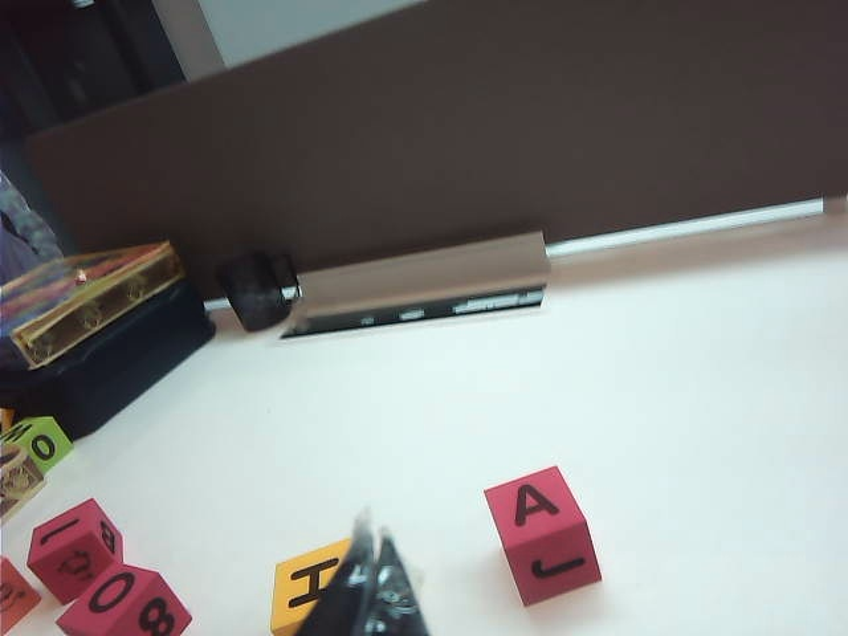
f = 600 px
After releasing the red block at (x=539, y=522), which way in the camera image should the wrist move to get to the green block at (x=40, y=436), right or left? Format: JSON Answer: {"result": "left"}
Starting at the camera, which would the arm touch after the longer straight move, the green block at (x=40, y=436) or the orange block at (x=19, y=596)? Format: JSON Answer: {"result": "the green block"}
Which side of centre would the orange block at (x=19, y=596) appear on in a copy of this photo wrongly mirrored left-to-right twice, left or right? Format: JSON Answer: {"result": "left"}
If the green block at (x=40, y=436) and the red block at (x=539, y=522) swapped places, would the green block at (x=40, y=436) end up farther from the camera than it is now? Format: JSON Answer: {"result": "no"}
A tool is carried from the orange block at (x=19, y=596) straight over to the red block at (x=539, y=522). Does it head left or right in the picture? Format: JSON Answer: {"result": "right"}
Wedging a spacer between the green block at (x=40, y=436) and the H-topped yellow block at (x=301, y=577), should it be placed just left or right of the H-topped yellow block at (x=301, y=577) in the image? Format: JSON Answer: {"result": "left"}
